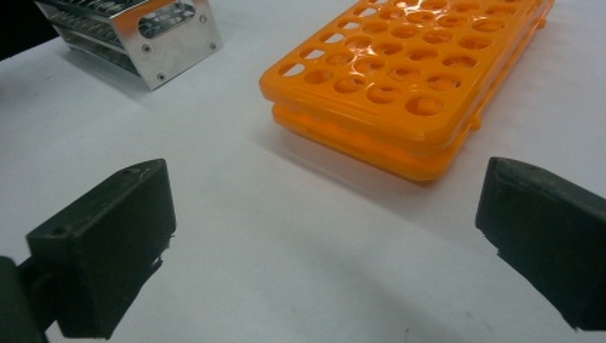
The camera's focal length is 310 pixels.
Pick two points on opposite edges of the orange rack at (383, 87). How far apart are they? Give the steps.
Actual size ≈ 15.0 cm
Edges: (262, 90), (496, 90)
Size in the image = 496 - 262 = 234 px
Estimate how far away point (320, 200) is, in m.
0.19
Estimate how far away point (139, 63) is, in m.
0.30
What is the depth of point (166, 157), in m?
0.24
